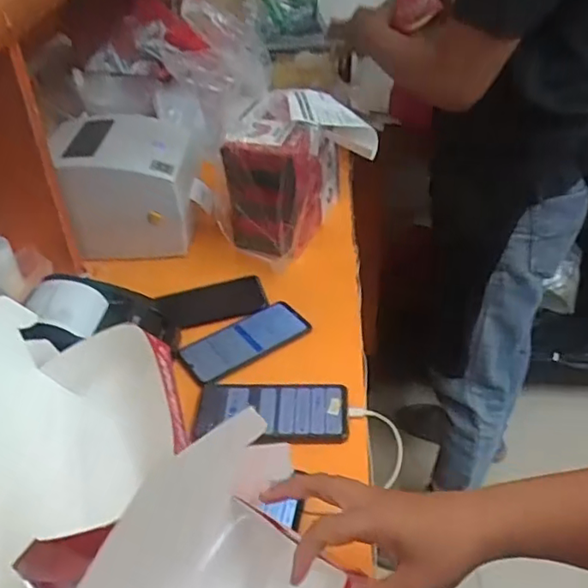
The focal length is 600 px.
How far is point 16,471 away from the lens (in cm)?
49.4

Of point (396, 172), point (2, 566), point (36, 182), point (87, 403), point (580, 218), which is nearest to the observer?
point (2, 566)

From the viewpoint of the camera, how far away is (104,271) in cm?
93.4

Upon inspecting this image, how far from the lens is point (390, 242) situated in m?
1.476

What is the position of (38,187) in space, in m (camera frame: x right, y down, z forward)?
(-0.339, -0.142, 0.801)

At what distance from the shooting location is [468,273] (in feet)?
4.813

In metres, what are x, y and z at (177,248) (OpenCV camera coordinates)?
(-0.178, -0.070, 0.923)

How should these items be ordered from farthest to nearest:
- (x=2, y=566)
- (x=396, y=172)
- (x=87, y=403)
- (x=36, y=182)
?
(x=396, y=172) > (x=36, y=182) > (x=87, y=403) > (x=2, y=566)

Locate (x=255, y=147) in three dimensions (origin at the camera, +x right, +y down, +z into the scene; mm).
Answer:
(-51, -195, 802)

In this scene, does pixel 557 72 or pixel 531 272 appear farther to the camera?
pixel 531 272

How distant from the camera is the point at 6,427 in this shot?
0.512 meters

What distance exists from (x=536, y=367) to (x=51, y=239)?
126.3 cm

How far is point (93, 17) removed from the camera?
5.018 feet

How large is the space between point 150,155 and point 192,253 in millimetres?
168

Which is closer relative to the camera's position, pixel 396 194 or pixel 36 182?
pixel 36 182

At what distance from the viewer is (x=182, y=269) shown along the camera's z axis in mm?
947

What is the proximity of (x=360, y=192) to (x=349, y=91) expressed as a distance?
0.220m

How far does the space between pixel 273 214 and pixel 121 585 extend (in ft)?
1.688

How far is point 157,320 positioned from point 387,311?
93.6 centimetres

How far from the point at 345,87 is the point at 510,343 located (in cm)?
63.6

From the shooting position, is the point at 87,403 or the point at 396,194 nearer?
the point at 87,403

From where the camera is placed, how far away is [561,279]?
1376 millimetres

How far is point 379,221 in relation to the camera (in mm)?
1433
